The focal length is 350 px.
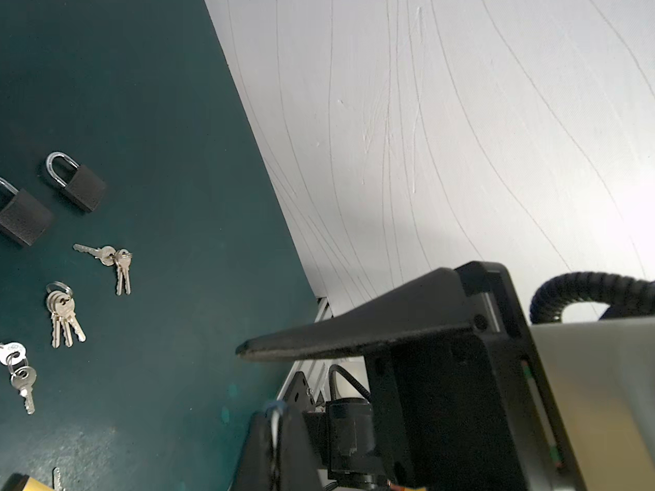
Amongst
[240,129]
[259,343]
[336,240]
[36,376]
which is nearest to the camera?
[259,343]

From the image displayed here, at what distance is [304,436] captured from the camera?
8.4 cm

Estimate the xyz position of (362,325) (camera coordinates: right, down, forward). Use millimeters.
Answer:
(10, 24, 119)

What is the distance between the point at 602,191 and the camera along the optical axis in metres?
0.589

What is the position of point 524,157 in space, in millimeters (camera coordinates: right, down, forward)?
(296, -128, 595)

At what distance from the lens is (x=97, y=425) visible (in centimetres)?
25.2

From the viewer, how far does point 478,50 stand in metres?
0.559

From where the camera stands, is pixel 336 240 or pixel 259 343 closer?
pixel 259 343

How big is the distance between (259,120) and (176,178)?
1.023 feet

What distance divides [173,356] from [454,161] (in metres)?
0.514

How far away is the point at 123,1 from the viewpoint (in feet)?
1.222

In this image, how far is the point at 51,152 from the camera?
25.8 cm

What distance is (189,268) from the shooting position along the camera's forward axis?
386 millimetres

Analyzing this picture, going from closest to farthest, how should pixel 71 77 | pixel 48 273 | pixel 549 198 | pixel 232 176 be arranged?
pixel 48 273 < pixel 71 77 < pixel 232 176 < pixel 549 198

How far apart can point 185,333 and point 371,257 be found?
1.390 ft

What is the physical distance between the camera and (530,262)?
2.119 feet

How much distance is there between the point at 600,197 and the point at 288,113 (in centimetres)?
50.4

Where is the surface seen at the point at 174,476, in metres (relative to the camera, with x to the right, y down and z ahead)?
(-0.144, 0.202, 0.310)

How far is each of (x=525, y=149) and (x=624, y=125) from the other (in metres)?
0.114

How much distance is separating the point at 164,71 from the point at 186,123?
0.214ft

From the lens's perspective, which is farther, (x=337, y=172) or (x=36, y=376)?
(x=337, y=172)

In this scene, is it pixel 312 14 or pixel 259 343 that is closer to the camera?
pixel 259 343

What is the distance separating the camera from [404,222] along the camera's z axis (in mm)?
670
